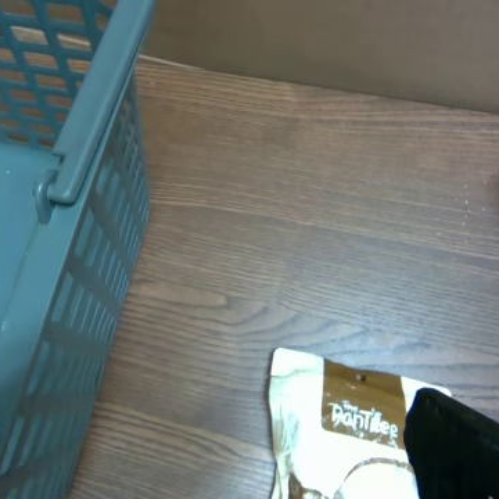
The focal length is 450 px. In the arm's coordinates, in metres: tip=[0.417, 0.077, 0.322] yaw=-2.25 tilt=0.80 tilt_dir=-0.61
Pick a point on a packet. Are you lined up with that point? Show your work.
Packet: at (338, 404)
Spot straight below the gripper: (209, 410)
Gap right in the picture ~ 0.107 m
Gap up in the picture ~ 0.006 m
Picture right, in the arm's axes = (cos(yaw), sin(yaw)) = (cos(-2.25), sin(-2.25)) = (-0.628, -0.778)
Picture up, in the arm's axes = (-sin(yaw), cos(yaw)) = (0.778, -0.628)
Move = gap right * picture right + gap up * picture up = 0.107 * (-0.628, -0.778) + 0.006 * (0.778, -0.628) = (-0.063, -0.087) m
Target = tip + move = (0.417, 0.077) + (-0.063, -0.087) = (0.354, -0.010) m
Distance to move = sqrt((-0.063)**2 + (-0.087)**2) = 0.107 m
Lined up (within 0.02 m)? 0.107 >= 0.02, so no
